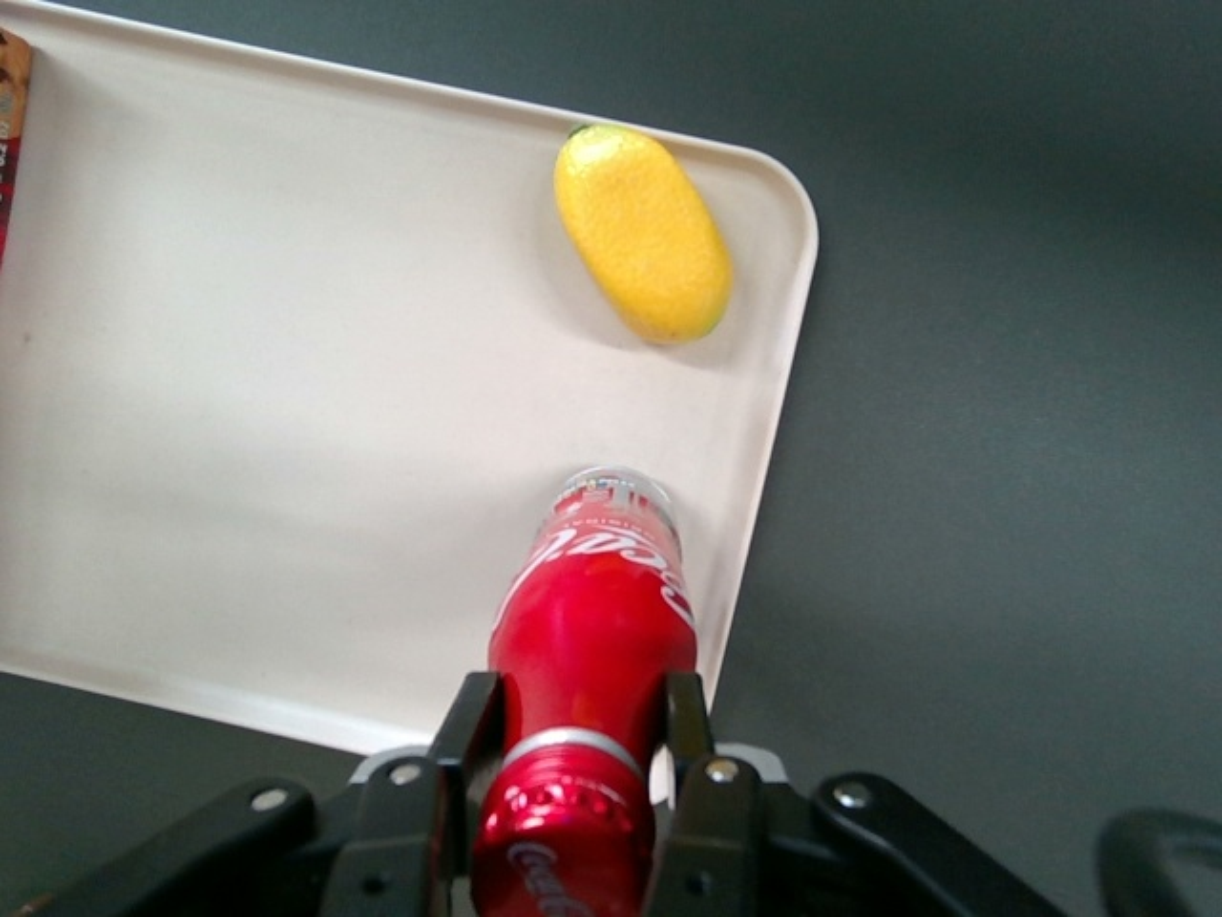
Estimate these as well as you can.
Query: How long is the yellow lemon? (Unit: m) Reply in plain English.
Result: Around 0.088 m, longest side.
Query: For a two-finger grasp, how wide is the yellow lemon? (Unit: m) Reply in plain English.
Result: Just about 0.046 m.
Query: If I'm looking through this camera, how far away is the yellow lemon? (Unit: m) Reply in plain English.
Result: Approximately 0.254 m.
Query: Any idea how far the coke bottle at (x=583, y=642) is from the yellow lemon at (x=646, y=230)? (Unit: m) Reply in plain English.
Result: Just about 0.156 m.
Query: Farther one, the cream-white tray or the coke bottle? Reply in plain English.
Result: It's the cream-white tray.
